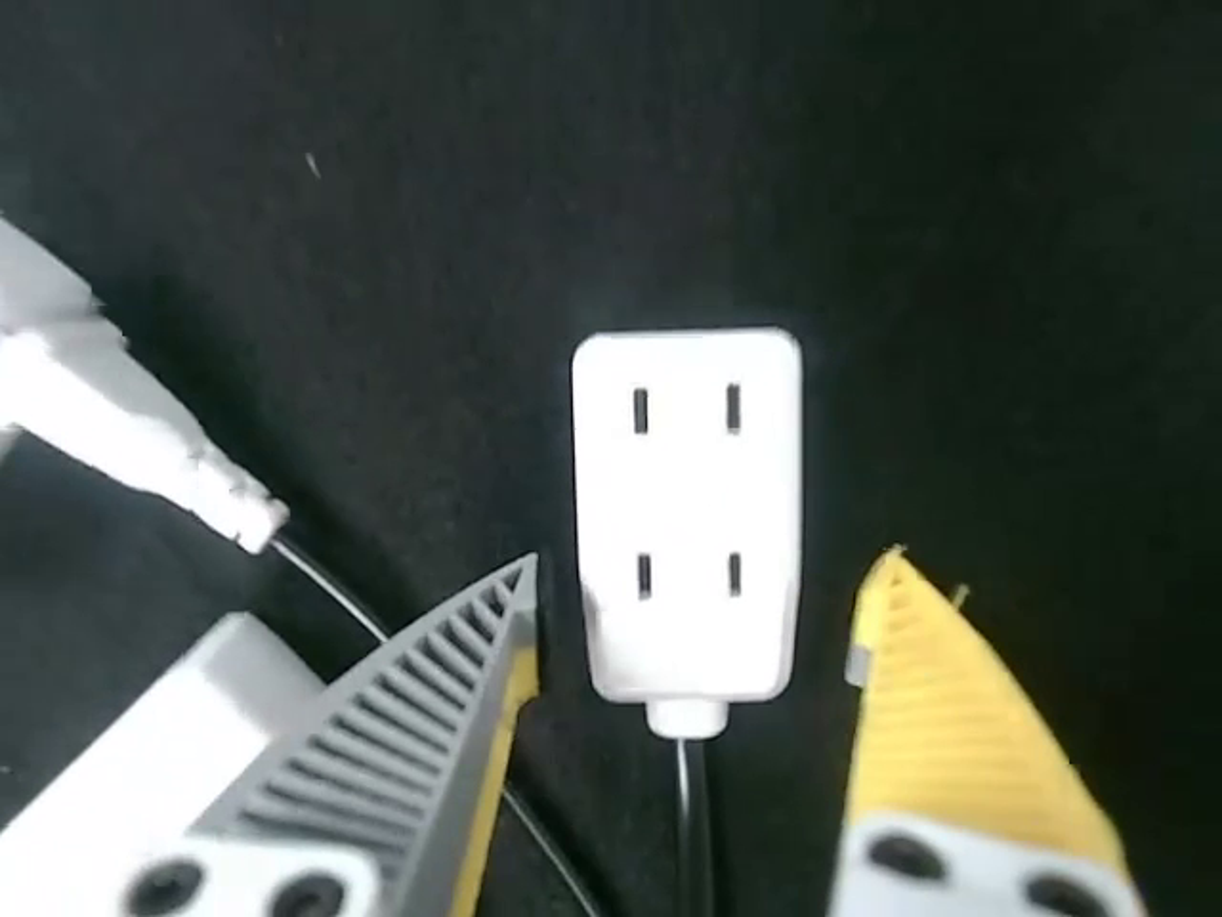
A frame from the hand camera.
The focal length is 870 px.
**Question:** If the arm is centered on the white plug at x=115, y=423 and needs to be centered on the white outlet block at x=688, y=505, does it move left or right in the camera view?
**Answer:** right

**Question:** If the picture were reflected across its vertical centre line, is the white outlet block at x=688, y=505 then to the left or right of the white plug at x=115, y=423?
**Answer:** left

